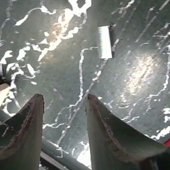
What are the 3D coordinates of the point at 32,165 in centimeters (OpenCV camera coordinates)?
(-2.2, 3.3, 10.1)

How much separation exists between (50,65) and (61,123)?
0.238ft

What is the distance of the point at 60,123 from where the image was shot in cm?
29.3

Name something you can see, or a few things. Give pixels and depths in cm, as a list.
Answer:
- glossy black table (141, 74): 23.8 cm
- staples (104, 41): 23.6 cm

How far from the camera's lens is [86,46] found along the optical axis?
24.4 cm

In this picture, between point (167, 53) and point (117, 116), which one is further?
point (117, 116)

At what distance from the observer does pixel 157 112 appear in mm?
248

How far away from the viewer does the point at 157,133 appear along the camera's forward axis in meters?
0.257

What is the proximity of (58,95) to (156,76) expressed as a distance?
0.357 feet

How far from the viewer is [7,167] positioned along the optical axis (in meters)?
0.060

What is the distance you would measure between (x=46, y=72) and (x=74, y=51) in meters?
0.043

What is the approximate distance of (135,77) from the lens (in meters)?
0.241

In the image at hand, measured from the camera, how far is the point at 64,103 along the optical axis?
280mm

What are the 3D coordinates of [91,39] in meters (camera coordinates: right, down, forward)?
(0.006, -0.045, 0.240)

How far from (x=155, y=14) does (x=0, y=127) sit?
17.1cm

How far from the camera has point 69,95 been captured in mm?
274

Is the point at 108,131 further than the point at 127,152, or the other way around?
the point at 108,131

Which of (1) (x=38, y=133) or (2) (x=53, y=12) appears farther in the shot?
(2) (x=53, y=12)
